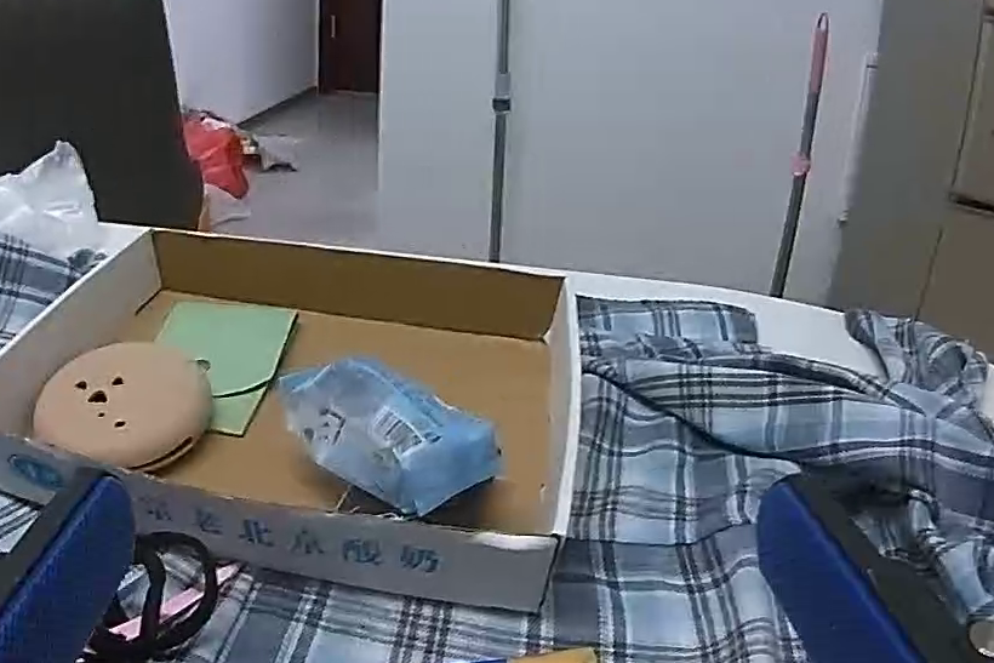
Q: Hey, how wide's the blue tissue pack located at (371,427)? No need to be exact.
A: roughly 43 mm
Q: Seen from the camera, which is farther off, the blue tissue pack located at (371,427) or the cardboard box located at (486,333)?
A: Looks like the cardboard box.
